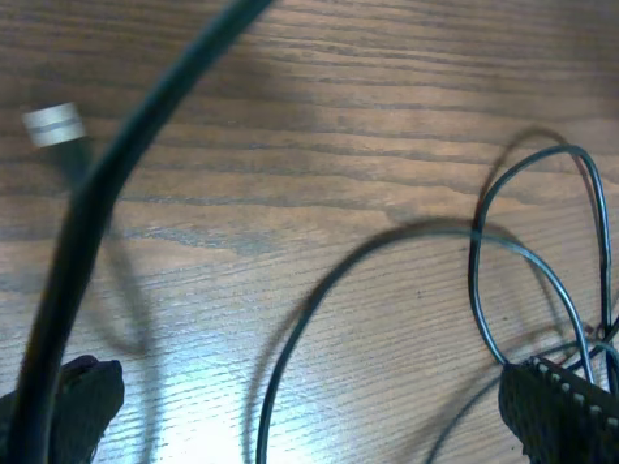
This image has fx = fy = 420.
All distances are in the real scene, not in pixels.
[request] Length of the straight line joining point (x=51, y=266) and point (x=349, y=128)? Tell me briefly.
[reply] About 6 in apart.
[request] Would you say point (x=349, y=128) sits under 4 in away from the camera?
[reply] No
[request] does the camera sit more than 5 in from point (x=456, y=309)
[reply] Yes
[request] Which is the more distant of point (x=87, y=372) and point (x=308, y=136)? Tell me briefly.
[reply] Point (x=308, y=136), by depth.
[request] Along the viewing direction, how far away is point (x=267, y=147)? Tell me briefly.
[reply] Maybe 8 in.
[request] Could you tell me how far apart point (x=308, y=136) and point (x=87, y=372) really are? Tell me briefly.
[reply] Around 6 in, point to point.
[request] Point (x=181, y=95) is how far from the camera? Answer in a sentence.
[reply] The camera is 7 in from point (x=181, y=95).
[request] Estimate the true distance between point (x=456, y=309) and point (x=181, y=95). Tell me briefly.
[reply] Best guess: 7 in.
